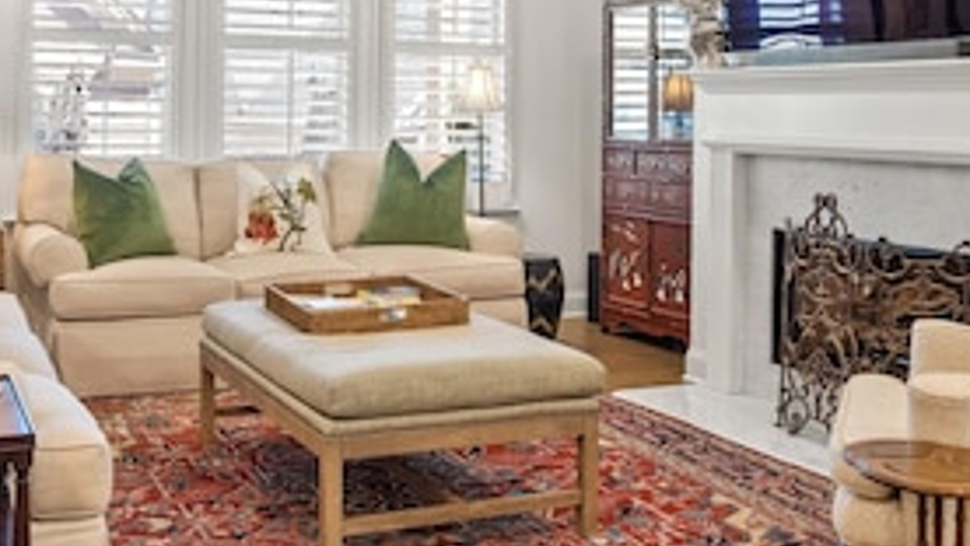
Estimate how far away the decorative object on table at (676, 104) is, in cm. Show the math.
Opposite edges: (676, 68), (676, 140)
Real size ~ 34.8 cm
Apparent size = 140 - 68 = 72 px
Focal length ~ 1250 px
Depth = focal length * real size / apparent size = 1250 * 34.8 / 72 = 604.2 cm
